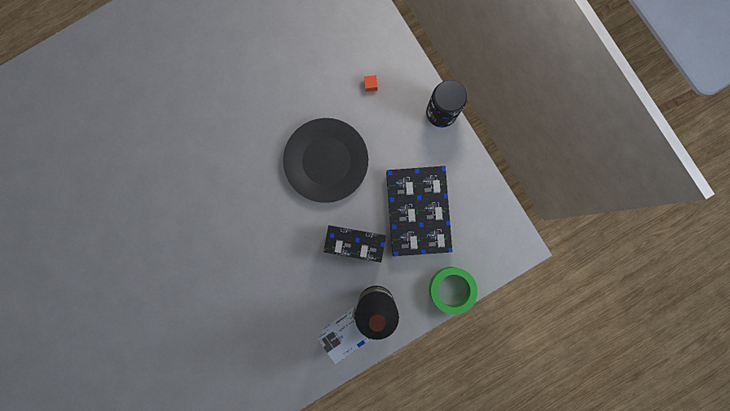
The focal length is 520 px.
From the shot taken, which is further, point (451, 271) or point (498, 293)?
point (498, 293)

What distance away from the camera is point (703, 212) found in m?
1.98

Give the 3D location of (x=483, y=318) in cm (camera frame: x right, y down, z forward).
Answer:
(44.5, 42.4, 196.7)

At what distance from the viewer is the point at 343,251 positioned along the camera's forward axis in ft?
3.97

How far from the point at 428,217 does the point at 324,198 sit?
254 mm

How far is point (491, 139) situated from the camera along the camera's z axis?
6.609 feet

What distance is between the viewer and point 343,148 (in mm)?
1297

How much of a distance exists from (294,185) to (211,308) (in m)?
0.36

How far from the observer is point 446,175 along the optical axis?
1.29m

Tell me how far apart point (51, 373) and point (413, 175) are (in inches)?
39.39

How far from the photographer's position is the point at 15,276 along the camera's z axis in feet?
4.24

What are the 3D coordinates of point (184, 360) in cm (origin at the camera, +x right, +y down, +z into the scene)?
(-43.8, 37.5, 127.0)

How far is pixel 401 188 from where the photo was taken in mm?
1256

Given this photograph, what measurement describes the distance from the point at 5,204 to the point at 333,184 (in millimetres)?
821

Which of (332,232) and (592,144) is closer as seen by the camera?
(332,232)

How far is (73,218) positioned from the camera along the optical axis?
1.30 metres

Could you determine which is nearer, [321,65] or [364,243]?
[364,243]
